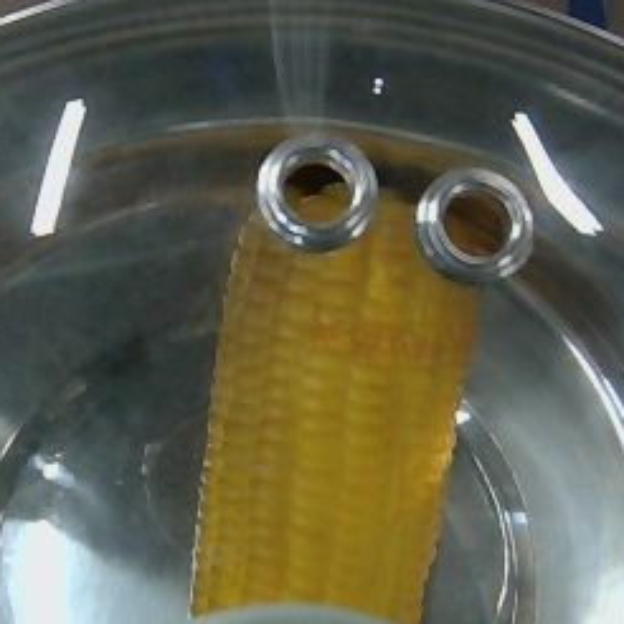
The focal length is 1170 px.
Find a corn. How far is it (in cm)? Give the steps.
Pixel: (348, 346)
Edges: (215, 392), (454, 422)
Size in the image = sqrt((454 - 215)^2 + (422 - 392)^2) = 241 px
Actual size ≈ 4.8 cm
Depth = focal length * actual size / size in the image = 1170 * 4.8 / 241 = 23.3 cm
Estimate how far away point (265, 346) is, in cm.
22.8
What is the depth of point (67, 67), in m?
0.183
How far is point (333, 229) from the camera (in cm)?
20.2
